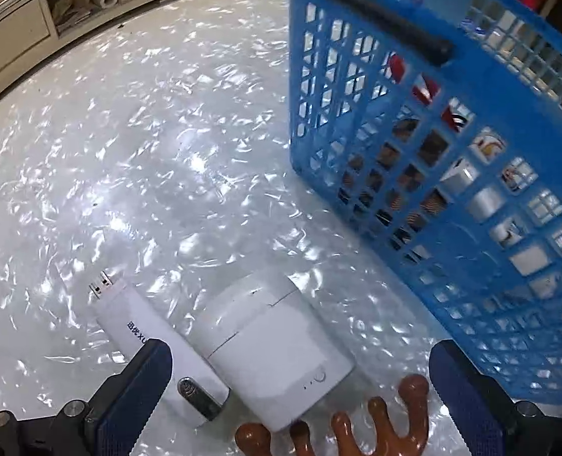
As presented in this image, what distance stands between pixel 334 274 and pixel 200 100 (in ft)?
0.527

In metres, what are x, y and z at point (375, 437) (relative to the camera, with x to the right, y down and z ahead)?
(0.047, 0.107, 0.127)

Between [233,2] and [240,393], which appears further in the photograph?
[233,2]

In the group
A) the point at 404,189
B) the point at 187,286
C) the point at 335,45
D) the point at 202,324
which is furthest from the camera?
the point at 187,286

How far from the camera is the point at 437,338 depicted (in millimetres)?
152

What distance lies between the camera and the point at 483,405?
0.059 m

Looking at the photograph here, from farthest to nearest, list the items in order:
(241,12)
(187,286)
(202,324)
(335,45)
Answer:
(241,12), (187,286), (202,324), (335,45)

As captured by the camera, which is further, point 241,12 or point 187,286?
point 241,12

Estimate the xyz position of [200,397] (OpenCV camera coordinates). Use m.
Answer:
(-0.036, 0.072, 0.117)

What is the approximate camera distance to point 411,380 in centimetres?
12.9

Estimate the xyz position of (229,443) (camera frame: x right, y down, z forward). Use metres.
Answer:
(-0.027, 0.104, 0.123)

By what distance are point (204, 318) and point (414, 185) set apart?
101mm

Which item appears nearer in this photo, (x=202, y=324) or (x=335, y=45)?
(x=335, y=45)

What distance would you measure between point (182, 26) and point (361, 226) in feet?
0.939

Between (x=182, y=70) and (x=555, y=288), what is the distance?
282mm

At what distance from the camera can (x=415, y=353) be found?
0.148 meters

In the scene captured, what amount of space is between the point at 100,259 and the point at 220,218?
0.076 m

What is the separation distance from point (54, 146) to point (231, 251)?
176mm

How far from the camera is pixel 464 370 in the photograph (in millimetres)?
76

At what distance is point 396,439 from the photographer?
115 mm

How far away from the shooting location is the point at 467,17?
0.145 meters

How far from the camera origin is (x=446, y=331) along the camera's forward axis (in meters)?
0.152

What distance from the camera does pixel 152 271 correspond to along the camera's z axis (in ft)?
0.520
